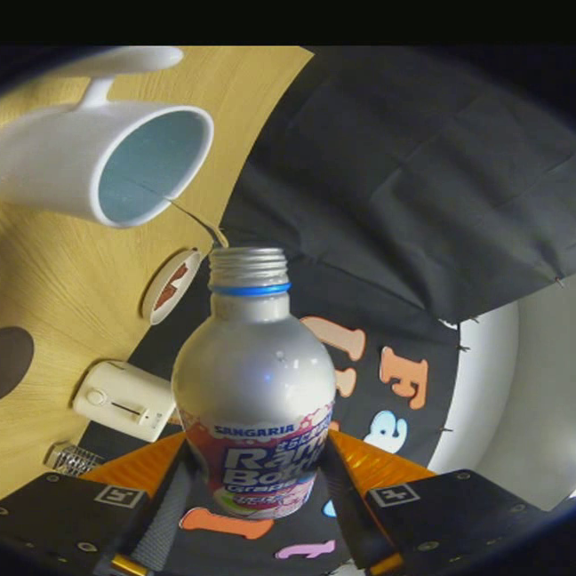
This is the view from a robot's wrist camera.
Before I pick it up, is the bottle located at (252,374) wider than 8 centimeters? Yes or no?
No.

